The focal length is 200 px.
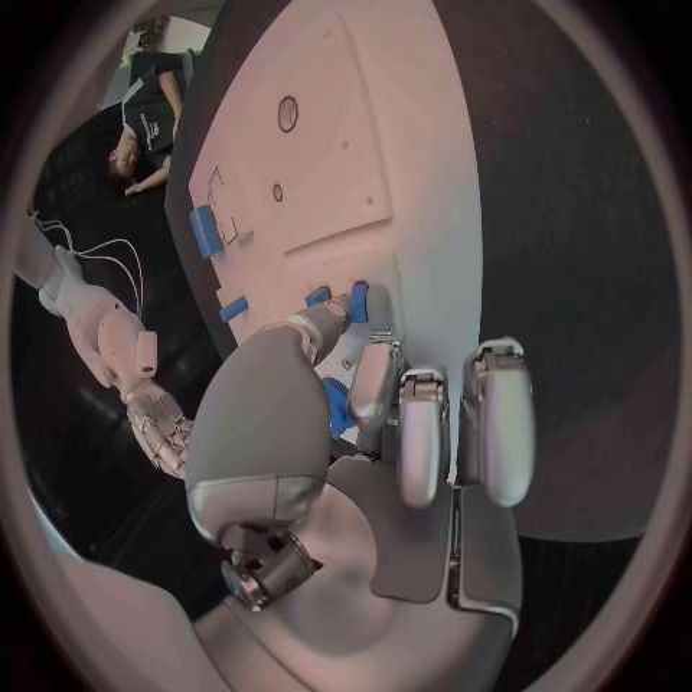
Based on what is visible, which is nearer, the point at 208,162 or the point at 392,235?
the point at 392,235

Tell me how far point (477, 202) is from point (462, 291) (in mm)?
44

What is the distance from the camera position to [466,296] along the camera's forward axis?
0.106 metres

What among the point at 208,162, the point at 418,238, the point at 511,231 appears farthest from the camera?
the point at 208,162

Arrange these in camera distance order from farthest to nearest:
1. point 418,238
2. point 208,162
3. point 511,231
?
point 208,162 → point 418,238 → point 511,231

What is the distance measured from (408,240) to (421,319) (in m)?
0.044

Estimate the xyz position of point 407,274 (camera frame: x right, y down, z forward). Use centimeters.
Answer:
(3.8, -3.8, 12.2)

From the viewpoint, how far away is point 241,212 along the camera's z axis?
17.2cm

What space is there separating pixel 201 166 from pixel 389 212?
29.6 cm

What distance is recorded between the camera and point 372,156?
0.093m

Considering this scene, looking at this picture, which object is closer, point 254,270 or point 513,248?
point 513,248

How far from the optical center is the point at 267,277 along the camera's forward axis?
20.7 centimetres

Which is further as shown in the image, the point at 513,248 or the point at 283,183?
the point at 283,183

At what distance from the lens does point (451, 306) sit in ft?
0.375

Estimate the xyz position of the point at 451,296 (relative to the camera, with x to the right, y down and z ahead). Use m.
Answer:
(0.064, -0.026, 0.112)

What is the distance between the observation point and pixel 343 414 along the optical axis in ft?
0.704

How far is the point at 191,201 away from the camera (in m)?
0.255

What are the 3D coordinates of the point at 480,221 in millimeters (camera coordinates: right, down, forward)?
(71, -55, 84)

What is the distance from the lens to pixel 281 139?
114 mm

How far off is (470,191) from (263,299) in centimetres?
22.7

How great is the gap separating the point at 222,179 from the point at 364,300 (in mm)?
196

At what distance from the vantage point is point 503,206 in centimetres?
7.4

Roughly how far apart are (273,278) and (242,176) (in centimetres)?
9.6
